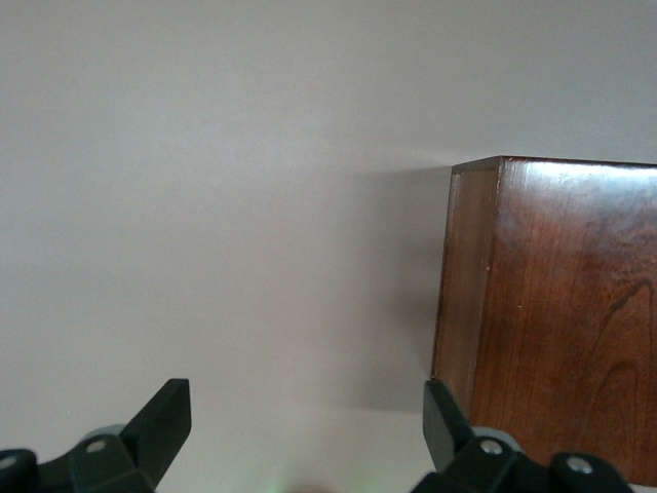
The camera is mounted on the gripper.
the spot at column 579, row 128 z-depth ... 57.5 cm
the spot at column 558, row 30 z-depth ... 55.7 cm
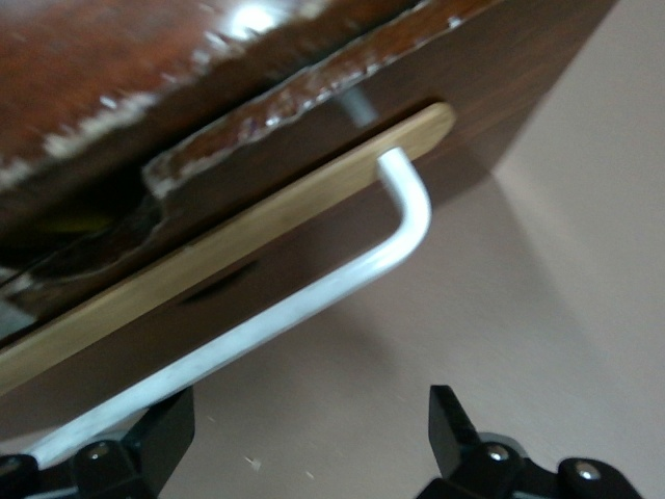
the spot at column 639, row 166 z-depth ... 26.9 cm
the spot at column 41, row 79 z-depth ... 7.2 cm
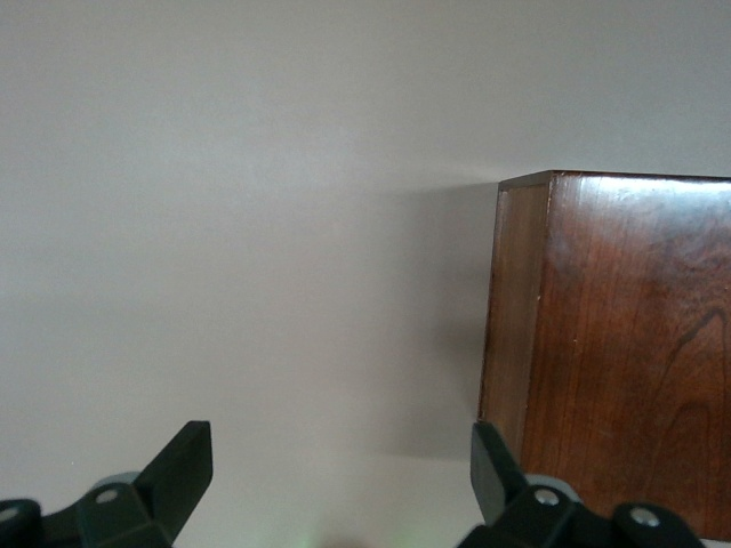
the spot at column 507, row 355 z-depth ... 49.3 cm
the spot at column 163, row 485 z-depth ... 11.9 cm
